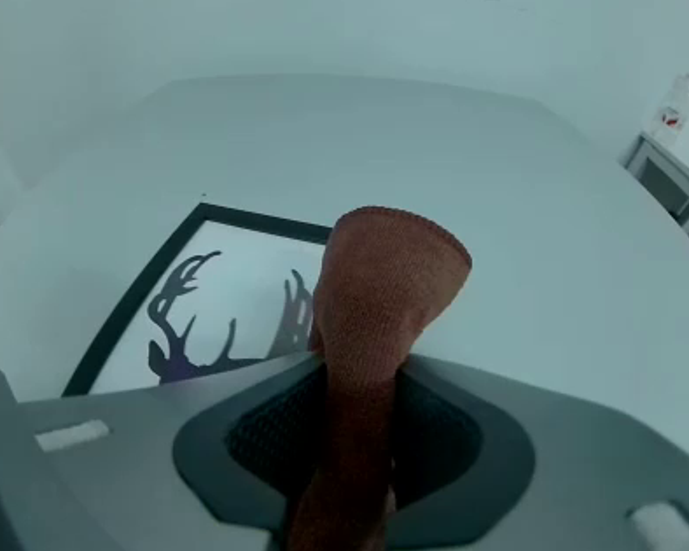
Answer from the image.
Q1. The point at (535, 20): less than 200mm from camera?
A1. nope

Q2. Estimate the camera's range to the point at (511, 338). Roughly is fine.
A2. 157mm

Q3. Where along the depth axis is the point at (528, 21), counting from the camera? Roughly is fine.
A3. 372mm

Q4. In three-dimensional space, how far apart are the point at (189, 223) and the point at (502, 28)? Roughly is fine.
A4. 778mm

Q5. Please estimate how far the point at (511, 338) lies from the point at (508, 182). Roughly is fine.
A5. 200mm

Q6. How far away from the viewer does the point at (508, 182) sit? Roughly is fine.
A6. 262mm

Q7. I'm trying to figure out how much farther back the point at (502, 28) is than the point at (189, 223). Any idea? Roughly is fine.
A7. 196mm

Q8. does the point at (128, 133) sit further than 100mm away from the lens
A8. yep

